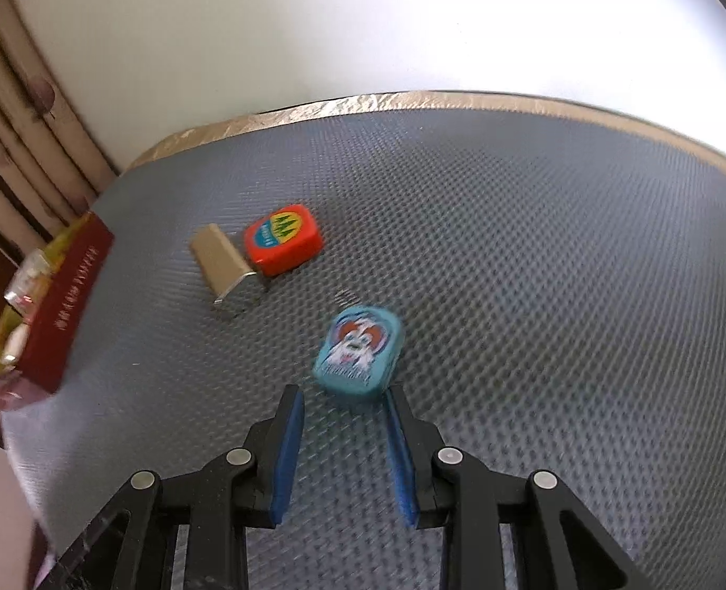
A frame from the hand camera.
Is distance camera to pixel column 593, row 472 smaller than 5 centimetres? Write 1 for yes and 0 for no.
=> 0
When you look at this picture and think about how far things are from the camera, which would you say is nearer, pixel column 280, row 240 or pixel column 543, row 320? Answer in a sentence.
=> Measured from the camera, the closer of pixel column 280, row 240 and pixel column 543, row 320 is pixel column 543, row 320.
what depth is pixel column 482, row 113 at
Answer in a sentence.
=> Seen from the camera, pixel column 482, row 113 lies at a depth of 24.9 centimetres.
